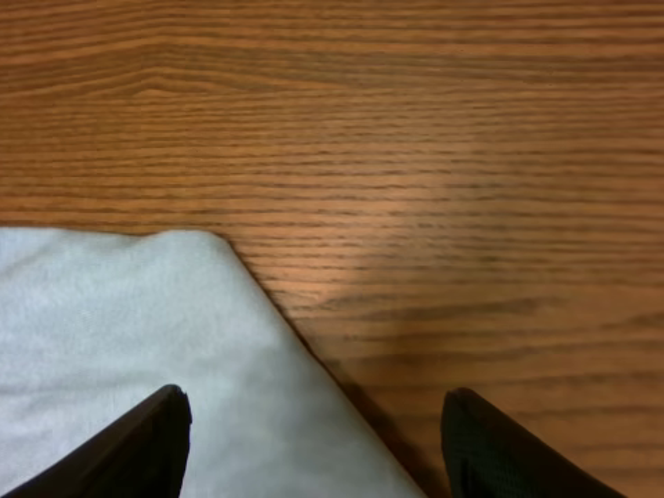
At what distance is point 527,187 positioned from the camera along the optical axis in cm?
16.5

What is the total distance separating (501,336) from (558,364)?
0.068 feet

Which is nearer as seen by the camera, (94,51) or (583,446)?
(583,446)

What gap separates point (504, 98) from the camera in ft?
0.553

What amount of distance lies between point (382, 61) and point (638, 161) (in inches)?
3.89

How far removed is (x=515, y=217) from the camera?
0.164 metres

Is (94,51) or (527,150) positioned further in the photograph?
(94,51)

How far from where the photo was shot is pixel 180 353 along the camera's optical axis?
0.172 meters

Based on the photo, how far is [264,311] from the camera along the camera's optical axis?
0.550 feet

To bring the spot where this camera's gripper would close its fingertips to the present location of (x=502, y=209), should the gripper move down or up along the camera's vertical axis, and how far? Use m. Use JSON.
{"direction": "up", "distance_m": 0.049}

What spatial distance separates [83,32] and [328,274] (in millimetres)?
151

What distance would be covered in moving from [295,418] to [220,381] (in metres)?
0.032

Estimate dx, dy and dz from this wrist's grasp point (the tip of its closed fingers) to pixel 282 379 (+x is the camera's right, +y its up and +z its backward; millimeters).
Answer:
(-14, -14, -70)

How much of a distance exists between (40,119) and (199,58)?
0.249 ft

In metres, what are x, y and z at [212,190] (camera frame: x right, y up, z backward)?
(-0.048, 0.024, -0.177)

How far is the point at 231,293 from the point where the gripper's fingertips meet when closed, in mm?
82

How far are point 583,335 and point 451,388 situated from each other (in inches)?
1.91

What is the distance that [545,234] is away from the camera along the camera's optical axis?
16.2 cm

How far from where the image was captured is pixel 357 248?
169 millimetres

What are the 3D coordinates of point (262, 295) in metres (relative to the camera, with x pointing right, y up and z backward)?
(-0.027, -0.018, -0.169)

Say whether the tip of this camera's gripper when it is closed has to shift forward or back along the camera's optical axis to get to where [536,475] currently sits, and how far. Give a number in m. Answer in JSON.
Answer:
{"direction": "back", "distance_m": 0.035}

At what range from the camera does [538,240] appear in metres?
0.162

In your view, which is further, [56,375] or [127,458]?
[56,375]

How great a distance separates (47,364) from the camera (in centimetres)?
17.8

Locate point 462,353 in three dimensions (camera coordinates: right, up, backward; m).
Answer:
(0.046, -0.037, -0.162)

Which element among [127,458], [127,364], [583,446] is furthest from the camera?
[127,364]

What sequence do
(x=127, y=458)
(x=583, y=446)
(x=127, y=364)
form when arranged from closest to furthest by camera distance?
(x=127, y=458) → (x=583, y=446) → (x=127, y=364)
